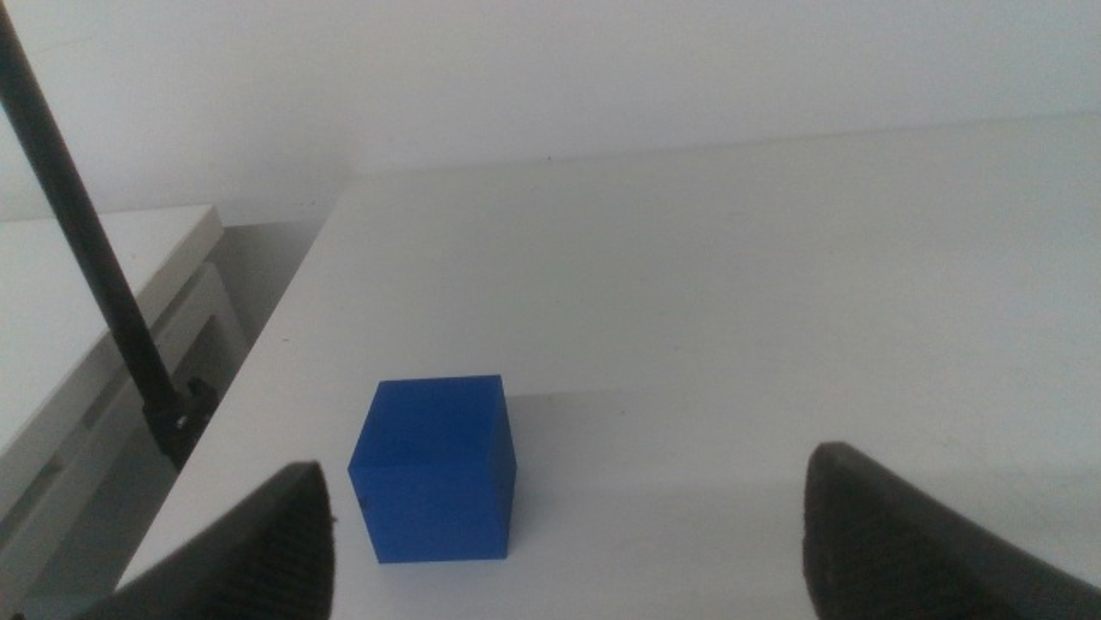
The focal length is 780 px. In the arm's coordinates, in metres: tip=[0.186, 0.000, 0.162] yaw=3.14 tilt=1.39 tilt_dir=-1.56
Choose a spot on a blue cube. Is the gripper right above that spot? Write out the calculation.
Blue cube: at (434, 469)
Where the gripper would land: below the image
Gap right in the image ≈ -0.047 m
Gap up in the image ≈ 0.103 m
Image right, in the arm's axes = (cos(yaw), sin(yaw)) = (cos(3.14), sin(3.14)) = (-1.000, 0.002)
Image up, in the arm's axes = (-sin(yaw), cos(yaw)) = (-0.002, -1.000)
Move = gap right · image right + gap up · image up = -0.047 · (-1.000, 0.002) + 0.103 · (-0.002, -1.000) = (0.047, -0.103) m
Target = tip + move = (0.186, 0.000) + (0.047, -0.103) = (0.233, -0.103) m
Length of the move = √(0.047² + (-0.103)²) = 0.113 m
Lined up (within 0.02 m)? 0.113 ≥ 0.02, so no
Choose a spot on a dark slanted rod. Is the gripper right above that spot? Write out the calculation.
Dark slanted rod: at (86, 243)
Where the gripper would land: below the image
Gap right in the image ≈ -0.242 m
Gap up in the image ≈ 0.272 m
Image right, in the arm's axes = (cos(yaw), sin(yaw)) = (cos(3.14), sin(3.14)) = (-1.000, 0.002)
Image up, in the arm's axes = (-sin(yaw), cos(yaw)) = (-0.002, -1.000)
Move = gap right · image right + gap up · image up = -0.242 · (-1.000, 0.002) + 0.272 · (-0.002, -1.000) = (0.241, -0.272) m
Target = tip + move = (0.186, 0.000) + (0.241, -0.272) = (0.427, -0.272) m
Length of the move = √(0.241² + (-0.272)²) = 0.363 m
Lined up (within 0.02 m)? 0.363 ≥ 0.02, so no
